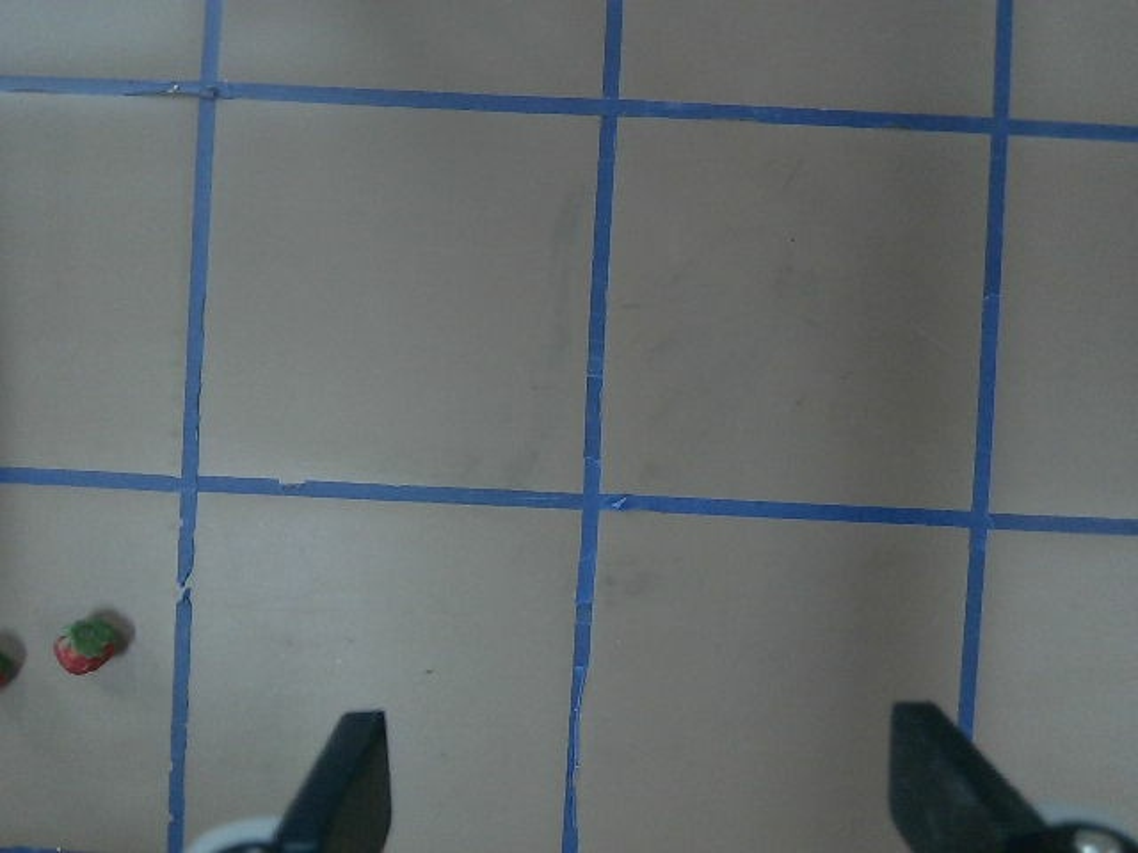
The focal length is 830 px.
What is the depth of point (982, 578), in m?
0.503
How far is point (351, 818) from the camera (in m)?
0.122
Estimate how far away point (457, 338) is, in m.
0.500
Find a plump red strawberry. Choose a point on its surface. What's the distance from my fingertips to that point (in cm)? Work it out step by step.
Where the fingertips would meet: pixel (634, 726), depth ≈ 16.0 cm
Plump red strawberry: pixel (89, 644), depth ≈ 48.1 cm
Ahead = object depth − fingertip depth = 48.1 − 16.0 = 32.1 cm
Right of the fingertips ≈ -29.4 cm
Down from the fingertips ≈ 6.8 cm
Total distance = √(ahead² + right² + down²) = √(32.1² + (-29.4)² + 6.8²) = 44.1 cm
